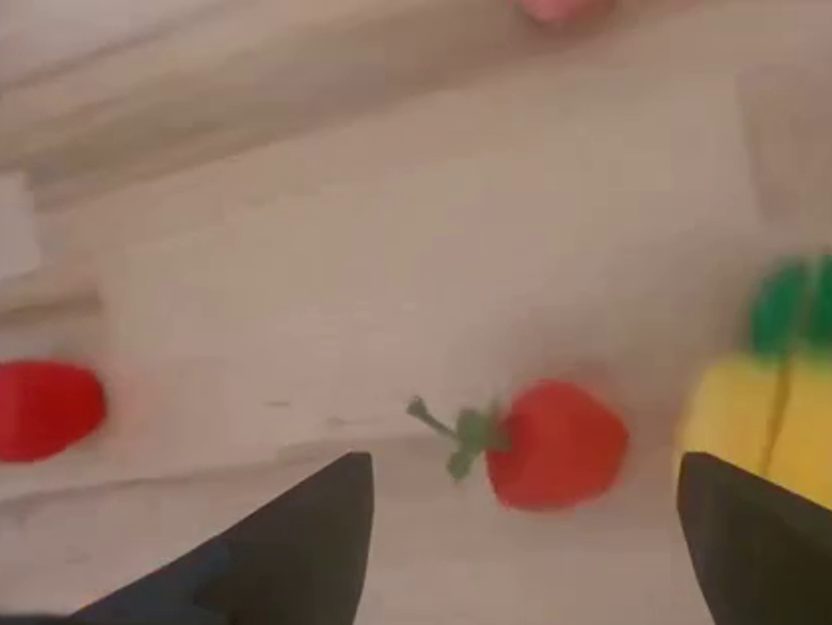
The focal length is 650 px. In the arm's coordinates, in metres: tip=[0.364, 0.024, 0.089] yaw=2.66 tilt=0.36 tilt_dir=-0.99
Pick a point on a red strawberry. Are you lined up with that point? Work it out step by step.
Red strawberry: at (552, 446)
Where the gripper would land: (609, 362)
Offset right in the image ≈ -0.012 m
Offset up in the image ≈ -0.019 m
Image right, in the arm's axes = (cos(yaw), sin(yaw)) = (cos(2.66), sin(2.66)) = (-0.886, 0.463)
Image up, in the arm's axes = (-sin(yaw), cos(yaw)) = (-0.463, -0.886)
Move = offset right × image right + offset up × image up = -0.012 × (-0.886, 0.463) + (-0.019) × (-0.463, -0.886) = (0.019, 0.011) m
Target = tip + move = (0.364, 0.024) + (0.019, 0.011) = (0.383, 0.035) m
Length of the move = √(0.019² + 0.011²) = 0.022 m
Lined up (within 0.02 m)? 0.022 ≥ 0.02, so no
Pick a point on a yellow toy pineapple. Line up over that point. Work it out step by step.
Yellow toy pineapple: at (783, 416)
Where the gripper would land: (609, 362)
Offset right in the image ≈ 0.046 m
Offset up in the image ≈ -0.003 m
Image right, in the arm's axes = (cos(yaw), sin(yaw)) = (cos(2.66), sin(2.66)) = (-0.886, 0.463)
Image up, in the arm's axes = (-sin(yaw), cos(yaw)) = (-0.463, -0.886)
Move = offset right × image right + offset up × image up = 0.046 × (-0.886, 0.463) + (-0.003) × (-0.463, -0.886) = (-0.039, 0.024) m
Target = tip + move = (0.364, 0.024) + (-0.039, 0.024) = (0.325, 0.048) m
Length of the move = √((-0.039)² + 0.024²) = 0.046 m
Already lined up (within 0.02 m)? 0.046 ≥ 0.02, so no
